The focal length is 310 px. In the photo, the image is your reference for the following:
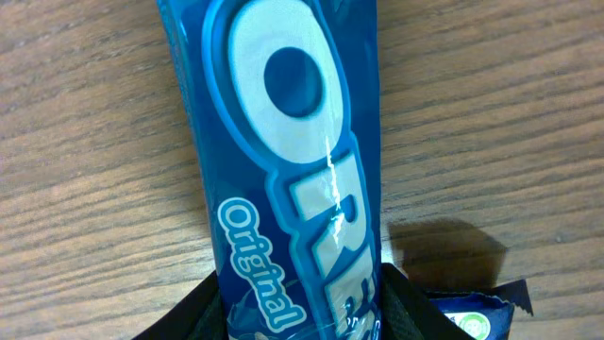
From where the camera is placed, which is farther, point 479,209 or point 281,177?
point 479,209

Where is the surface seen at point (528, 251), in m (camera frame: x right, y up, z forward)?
(0.080, -0.029, 0.108)

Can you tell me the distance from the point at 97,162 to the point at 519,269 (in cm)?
15.3

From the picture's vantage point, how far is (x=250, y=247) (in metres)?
0.065

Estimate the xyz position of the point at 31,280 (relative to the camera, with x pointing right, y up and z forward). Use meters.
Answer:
(-0.104, -0.042, 0.116)

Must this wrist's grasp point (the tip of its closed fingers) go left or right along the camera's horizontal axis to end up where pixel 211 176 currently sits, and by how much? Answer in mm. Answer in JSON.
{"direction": "left", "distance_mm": 18}

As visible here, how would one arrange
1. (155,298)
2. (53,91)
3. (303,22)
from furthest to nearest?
(155,298) > (53,91) > (303,22)

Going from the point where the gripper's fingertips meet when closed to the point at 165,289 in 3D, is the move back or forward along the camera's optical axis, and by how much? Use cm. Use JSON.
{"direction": "forward", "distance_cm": 2.0}

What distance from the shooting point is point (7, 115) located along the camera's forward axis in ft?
0.325

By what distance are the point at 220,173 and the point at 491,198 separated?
91mm

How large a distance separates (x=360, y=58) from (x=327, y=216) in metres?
0.033

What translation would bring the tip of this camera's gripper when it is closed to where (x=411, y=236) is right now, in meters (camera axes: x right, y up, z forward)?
(0.039, 0.010, 0.012)

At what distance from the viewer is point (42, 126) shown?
0.100 meters

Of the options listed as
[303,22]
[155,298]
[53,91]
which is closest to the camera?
[303,22]

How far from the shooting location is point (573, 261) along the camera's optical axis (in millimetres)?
109

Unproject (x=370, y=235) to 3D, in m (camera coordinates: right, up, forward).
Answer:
(0.015, -0.015, 0.071)

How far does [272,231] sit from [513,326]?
113mm

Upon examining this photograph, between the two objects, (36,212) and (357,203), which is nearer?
(357,203)

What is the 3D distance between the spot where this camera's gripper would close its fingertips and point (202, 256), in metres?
0.040

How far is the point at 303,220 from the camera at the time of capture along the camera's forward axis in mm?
63

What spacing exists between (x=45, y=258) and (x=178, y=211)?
2.21 inches

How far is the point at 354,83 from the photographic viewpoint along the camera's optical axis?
6.1cm

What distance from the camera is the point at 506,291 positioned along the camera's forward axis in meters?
0.100

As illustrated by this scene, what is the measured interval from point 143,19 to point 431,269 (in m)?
0.126

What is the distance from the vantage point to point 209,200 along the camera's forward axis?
0.212 ft

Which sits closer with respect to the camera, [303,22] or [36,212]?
[303,22]

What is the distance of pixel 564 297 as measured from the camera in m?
0.113
